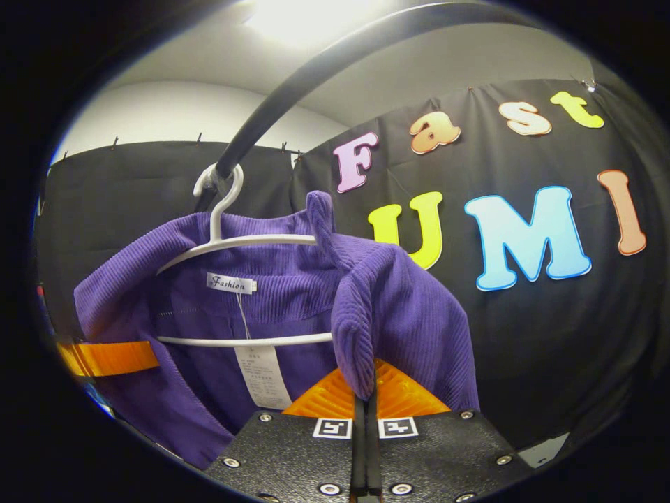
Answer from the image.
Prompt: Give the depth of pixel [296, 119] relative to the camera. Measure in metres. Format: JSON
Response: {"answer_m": 2.295}

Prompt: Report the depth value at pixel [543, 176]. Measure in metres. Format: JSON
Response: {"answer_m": 0.442}

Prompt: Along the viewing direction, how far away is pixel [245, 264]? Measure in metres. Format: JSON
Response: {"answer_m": 0.197}

